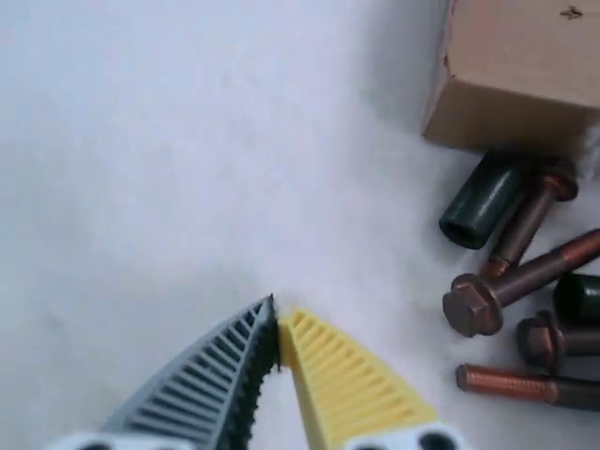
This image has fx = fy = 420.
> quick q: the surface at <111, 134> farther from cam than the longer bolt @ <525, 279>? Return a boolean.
True
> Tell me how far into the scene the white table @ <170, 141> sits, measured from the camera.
18.5 cm.
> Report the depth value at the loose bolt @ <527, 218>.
16.1 cm.
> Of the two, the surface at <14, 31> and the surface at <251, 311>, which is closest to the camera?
The surface at <251, 311>.
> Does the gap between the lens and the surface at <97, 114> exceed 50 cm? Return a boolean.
False
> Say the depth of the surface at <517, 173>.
16.3 cm.
